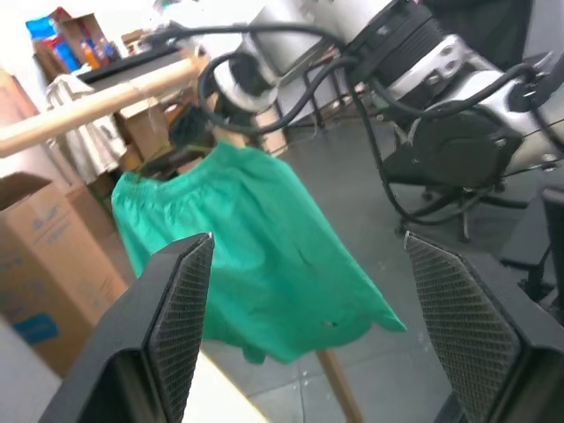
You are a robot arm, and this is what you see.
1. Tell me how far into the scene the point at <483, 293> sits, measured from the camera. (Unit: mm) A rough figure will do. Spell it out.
Seventy-one millimetres.
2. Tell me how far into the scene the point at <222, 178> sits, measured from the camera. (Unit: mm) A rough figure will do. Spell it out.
Four hundred forty-nine millimetres.
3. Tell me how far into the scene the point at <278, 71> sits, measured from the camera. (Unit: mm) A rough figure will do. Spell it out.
Two hundred eighty-seven millimetres.
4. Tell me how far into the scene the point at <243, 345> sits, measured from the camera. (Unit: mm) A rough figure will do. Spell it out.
Five hundred seventy-seven millimetres.
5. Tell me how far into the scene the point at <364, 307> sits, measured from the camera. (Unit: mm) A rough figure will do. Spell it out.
Four hundred seventy-seven millimetres.
